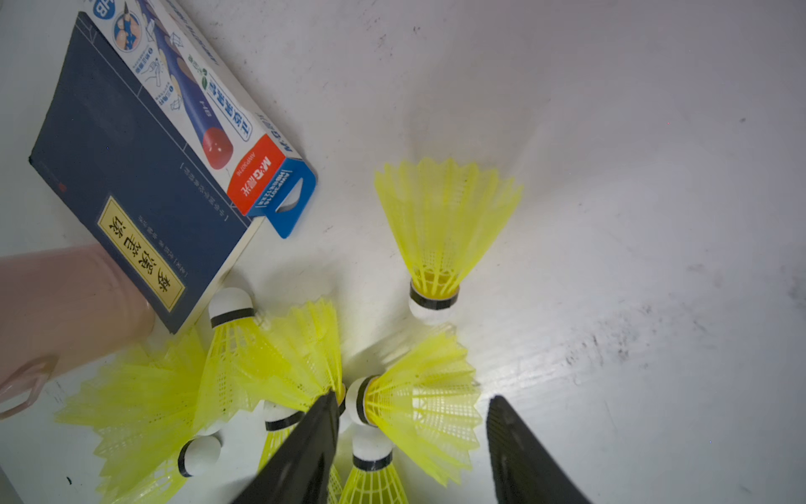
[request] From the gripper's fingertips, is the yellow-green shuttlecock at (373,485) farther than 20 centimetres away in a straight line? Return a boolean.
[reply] False
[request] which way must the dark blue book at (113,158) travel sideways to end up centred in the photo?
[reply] right
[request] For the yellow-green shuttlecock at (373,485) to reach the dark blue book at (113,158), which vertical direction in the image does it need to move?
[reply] up
